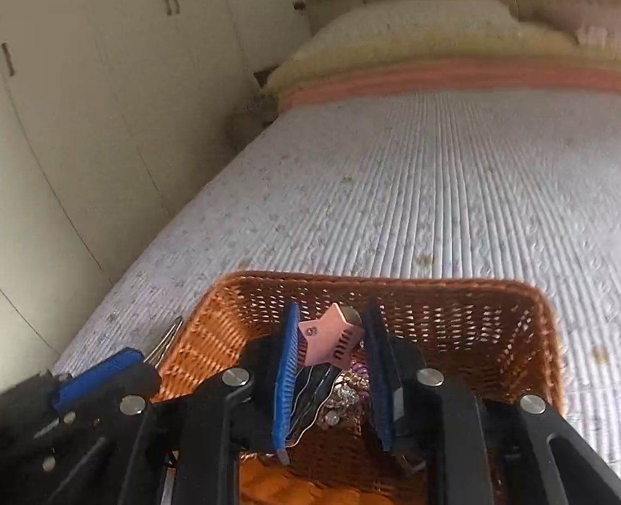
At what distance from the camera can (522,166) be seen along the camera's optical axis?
438 millimetres

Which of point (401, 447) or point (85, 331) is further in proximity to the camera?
point (85, 331)

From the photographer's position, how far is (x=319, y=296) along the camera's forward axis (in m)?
0.28

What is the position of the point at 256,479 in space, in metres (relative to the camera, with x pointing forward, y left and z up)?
(0.184, 0.037, -0.148)

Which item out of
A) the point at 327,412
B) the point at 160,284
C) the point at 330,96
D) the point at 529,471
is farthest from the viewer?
the point at 330,96

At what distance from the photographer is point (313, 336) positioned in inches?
4.85

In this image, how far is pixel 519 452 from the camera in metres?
0.06

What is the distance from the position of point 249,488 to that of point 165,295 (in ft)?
1.05

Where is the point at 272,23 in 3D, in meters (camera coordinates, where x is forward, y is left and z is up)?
(1.532, 0.228, 1.224)

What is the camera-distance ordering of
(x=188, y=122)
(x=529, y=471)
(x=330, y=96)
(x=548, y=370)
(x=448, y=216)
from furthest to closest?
(x=188, y=122)
(x=330, y=96)
(x=448, y=216)
(x=548, y=370)
(x=529, y=471)

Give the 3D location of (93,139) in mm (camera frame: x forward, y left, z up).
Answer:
(993, 786, 386)

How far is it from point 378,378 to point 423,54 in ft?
3.15

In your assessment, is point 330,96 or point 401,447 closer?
point 401,447

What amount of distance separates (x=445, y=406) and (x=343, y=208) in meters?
0.42

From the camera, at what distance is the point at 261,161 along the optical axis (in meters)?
0.70

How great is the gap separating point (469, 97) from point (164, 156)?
118.2cm

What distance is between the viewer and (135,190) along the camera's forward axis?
1198 mm

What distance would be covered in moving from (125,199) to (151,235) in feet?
0.65

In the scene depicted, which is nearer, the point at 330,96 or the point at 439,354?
the point at 439,354

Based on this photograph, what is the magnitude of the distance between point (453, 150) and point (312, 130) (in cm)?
36.4

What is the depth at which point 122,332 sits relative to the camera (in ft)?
1.29

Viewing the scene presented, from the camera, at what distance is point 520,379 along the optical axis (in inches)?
7.34

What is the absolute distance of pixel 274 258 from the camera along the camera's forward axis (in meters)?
0.42
